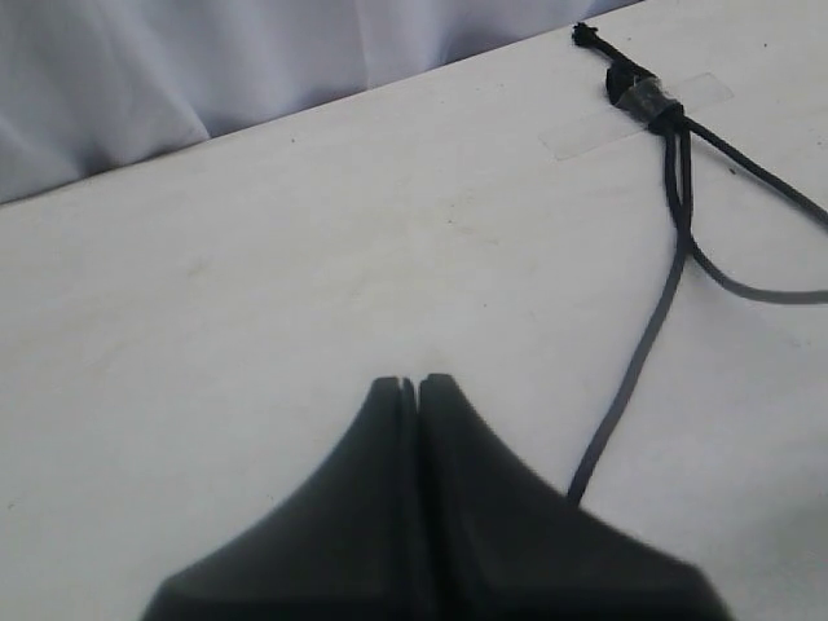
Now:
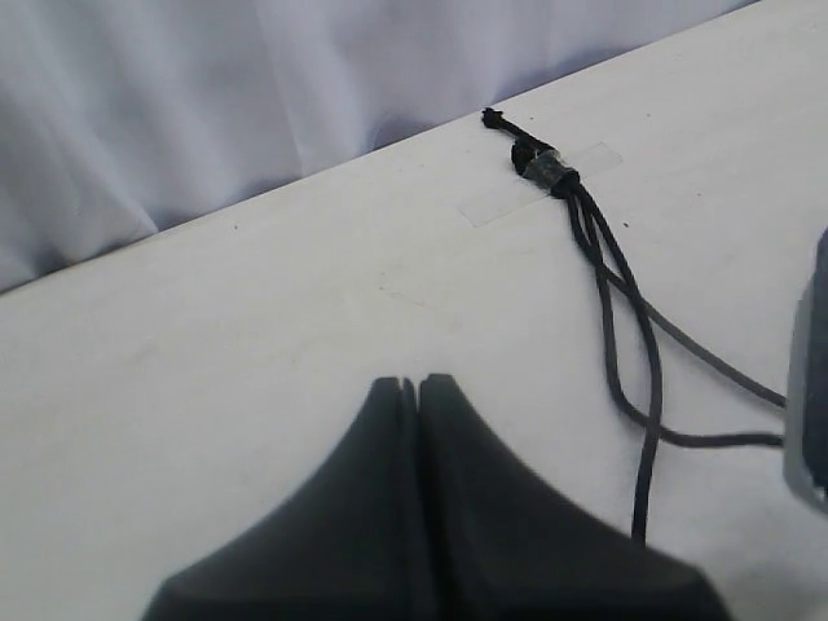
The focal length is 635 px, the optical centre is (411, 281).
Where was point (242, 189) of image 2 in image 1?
[302, 98]
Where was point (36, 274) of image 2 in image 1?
[81, 175]
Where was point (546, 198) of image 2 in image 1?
[643, 133]
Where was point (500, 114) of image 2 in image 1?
[593, 31]
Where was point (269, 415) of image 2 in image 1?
[325, 351]
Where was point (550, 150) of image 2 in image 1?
[651, 78]
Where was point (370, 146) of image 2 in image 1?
[445, 58]
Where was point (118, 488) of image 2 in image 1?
[165, 412]
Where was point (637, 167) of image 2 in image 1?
[750, 105]
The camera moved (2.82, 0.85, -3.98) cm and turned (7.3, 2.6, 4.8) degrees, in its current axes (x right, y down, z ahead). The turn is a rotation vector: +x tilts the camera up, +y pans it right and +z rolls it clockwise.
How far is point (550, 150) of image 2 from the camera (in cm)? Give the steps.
Match in image 1: (651, 78)
Lens distortion: small
Without the rotation = (651, 78) rotated by (-7.3, -2.6, -4.8) degrees = (598, 149)
Parallax in x = 598 - 550 = 48 px
Pixels from centre = 598 - 411 = 187 px
Depth = (focal length × move right - pixels from centre × move ahead) / parallax = (635 × 2.82 - 187 × (-3.98)) / 48 = (1790.7 - (-744.26)) / 48 = 2534.96 / 48 = 52.8 cm
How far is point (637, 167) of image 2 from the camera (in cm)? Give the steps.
Match in image 1: (750, 105)
Lens distortion: small
Without the rotation = (750, 105) rotated by (-7.3, -2.6, -4.8) degrees = (693, 167)
Parallax in x = 693 - 637 = 56 px
Pixels from centre = 693 - 411 = 282 px
Depth = (focal length × move right - pixels from centre × move ahead) / parallax = (635 × 2.82 - 282 × (-3.98)) / 56 = (1790.7 - (-1122.36)) / 56 = 2913.06 / 56 = 52.0 cm
